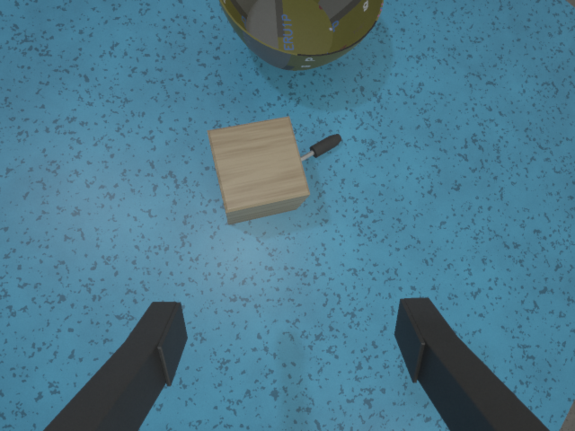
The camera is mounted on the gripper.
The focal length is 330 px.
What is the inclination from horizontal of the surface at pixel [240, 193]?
0°
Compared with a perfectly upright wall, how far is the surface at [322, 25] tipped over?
90°
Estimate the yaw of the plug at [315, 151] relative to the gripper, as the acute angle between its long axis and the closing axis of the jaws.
32°
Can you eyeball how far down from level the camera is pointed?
77°
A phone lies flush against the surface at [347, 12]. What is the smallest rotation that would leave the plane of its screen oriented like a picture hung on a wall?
29°
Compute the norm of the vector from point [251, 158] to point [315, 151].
3 in
